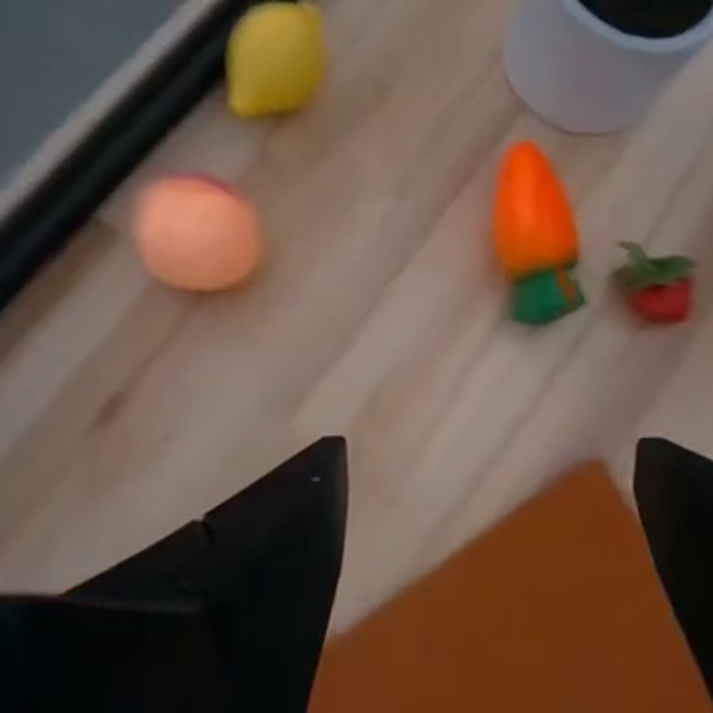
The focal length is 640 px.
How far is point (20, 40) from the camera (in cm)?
30.8
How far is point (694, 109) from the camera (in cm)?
36.7
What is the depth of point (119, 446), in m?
0.286
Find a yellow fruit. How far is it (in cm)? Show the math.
Position in the image: (276, 52)
Opposite edges: (226, 59), (323, 59)
Size in the image = 323 − 226 = 97 px
Real size ≈ 4.5 cm
Depth = focal length × real size ÷ size in the image = 640 × 4.5 ÷ 97 = 29.7 cm
